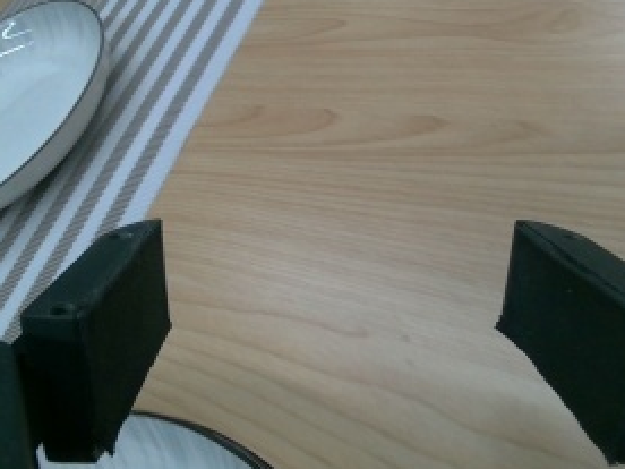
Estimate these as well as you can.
Measured in 3D, the distance from the striped placemat at <146, 94> to the surface at <302, 39> is 9.9 cm.
Comparing the striped placemat at <146, 94> with the surface at <182, 184>, the nearer to the camera is the surface at <182, 184>.
Of the surface at <252, 356> and the surface at <48, 171>, the lower depth value goes to the surface at <252, 356>.
The actual distance between the surface at <245, 35> and the surface at <411, 89> is close to 11.5 cm.
The segment joining the surface at <252, 356> and the surface at <182, 184> has a length of 9.9 cm.
The distance of the surface at <227, 340> from the surface at <48, 171> is about 14.8 cm.
Measured from the camera, the surface at <245, 35> is 28.1 cm away.
In this photo, of the surface at <302, 39> and the surface at <411, 89>, the more distant one is the surface at <302, 39>.
